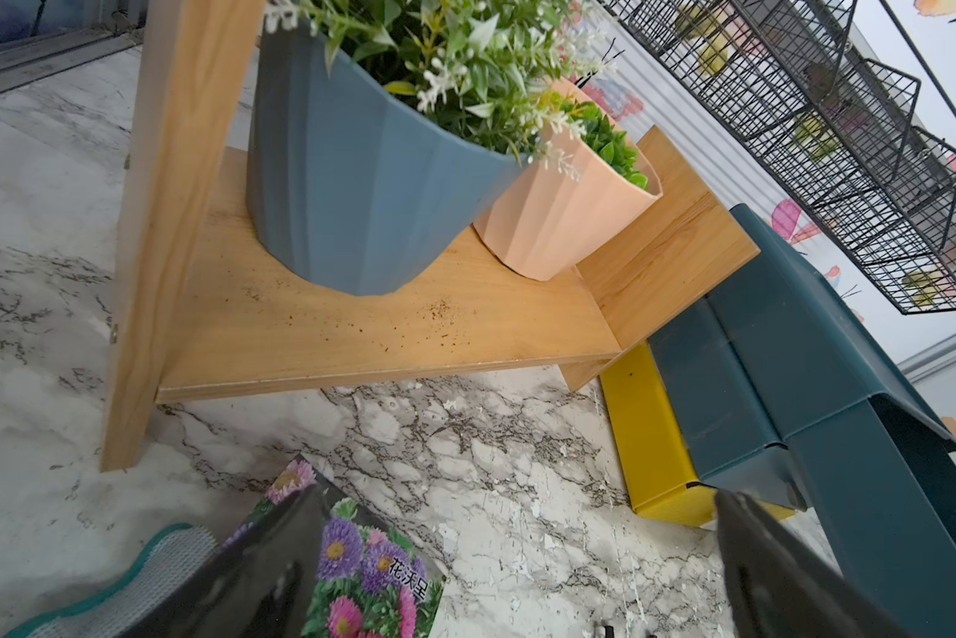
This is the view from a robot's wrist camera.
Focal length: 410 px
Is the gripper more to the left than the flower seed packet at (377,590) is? no
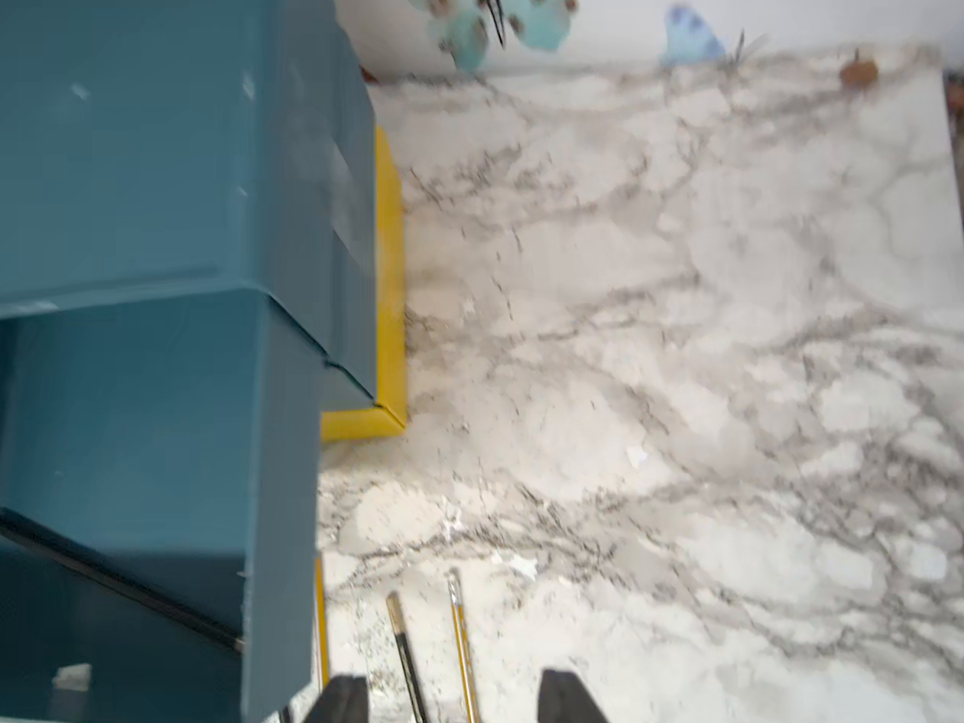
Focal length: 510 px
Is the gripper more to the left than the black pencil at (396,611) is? no
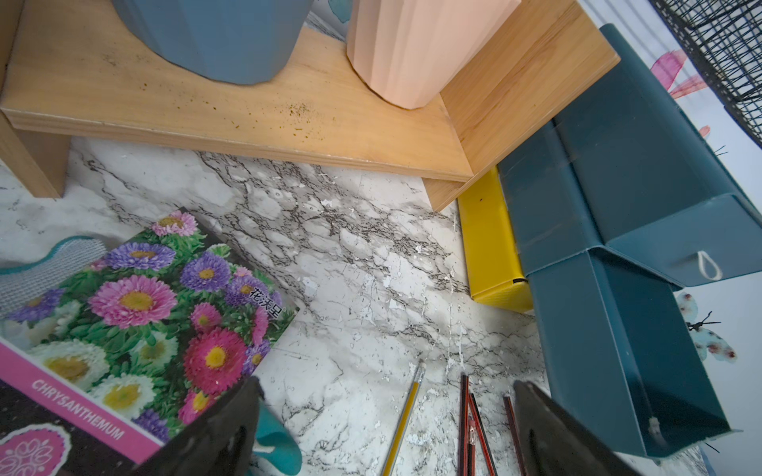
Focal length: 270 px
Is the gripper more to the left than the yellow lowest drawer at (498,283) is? yes
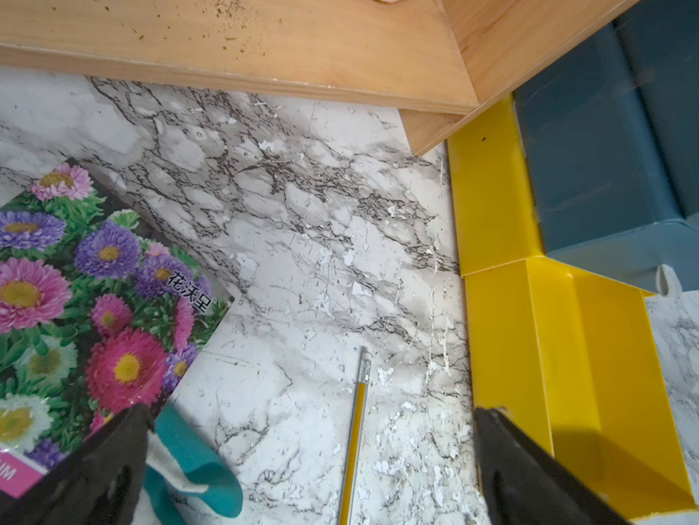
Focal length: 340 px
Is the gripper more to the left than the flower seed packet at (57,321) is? no
